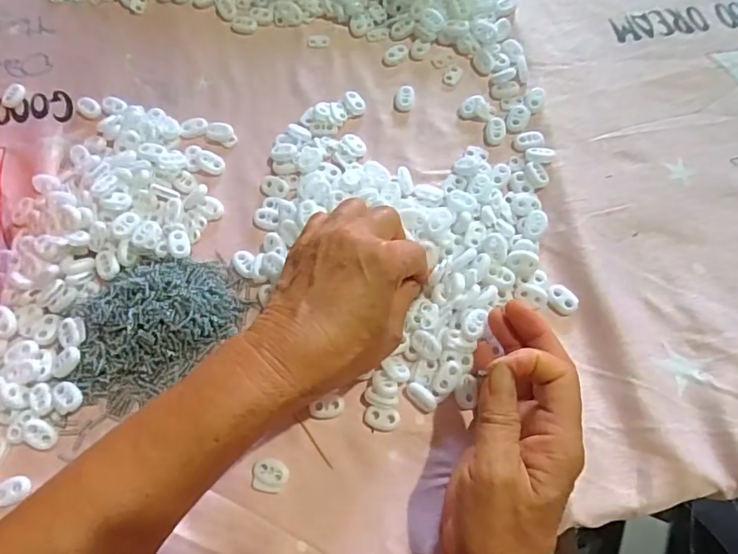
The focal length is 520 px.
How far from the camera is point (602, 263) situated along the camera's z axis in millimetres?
371

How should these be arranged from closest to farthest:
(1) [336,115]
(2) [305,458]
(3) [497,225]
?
1. (2) [305,458]
2. (3) [497,225]
3. (1) [336,115]

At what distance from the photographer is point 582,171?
0.398 m

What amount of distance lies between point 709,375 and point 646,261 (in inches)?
3.37

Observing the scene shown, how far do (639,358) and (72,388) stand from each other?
0.373 m

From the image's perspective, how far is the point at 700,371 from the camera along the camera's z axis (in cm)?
34.3

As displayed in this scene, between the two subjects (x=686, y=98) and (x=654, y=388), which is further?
(x=686, y=98)

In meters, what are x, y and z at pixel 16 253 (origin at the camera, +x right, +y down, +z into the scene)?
(-0.255, -0.017, 0.380)

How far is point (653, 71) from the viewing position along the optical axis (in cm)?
43.4

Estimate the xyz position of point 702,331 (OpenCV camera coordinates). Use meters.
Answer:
(0.225, 0.037, 0.353)

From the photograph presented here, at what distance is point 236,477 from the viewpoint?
1.085ft

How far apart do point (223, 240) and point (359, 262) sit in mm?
147

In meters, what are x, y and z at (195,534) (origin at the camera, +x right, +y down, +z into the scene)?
(-0.105, 0.155, 0.316)

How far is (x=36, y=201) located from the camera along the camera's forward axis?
39.2 centimetres

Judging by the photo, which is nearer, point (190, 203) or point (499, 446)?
point (499, 446)

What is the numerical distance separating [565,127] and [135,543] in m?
0.397

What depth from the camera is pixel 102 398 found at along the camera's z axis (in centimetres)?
34.8

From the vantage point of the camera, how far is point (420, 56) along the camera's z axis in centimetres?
44.7

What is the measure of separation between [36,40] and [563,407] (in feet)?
1.714

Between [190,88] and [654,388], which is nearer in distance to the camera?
[654,388]

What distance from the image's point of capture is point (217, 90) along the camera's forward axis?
1.444 ft

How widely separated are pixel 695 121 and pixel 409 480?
0.351 meters

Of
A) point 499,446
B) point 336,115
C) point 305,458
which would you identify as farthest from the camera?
point 336,115
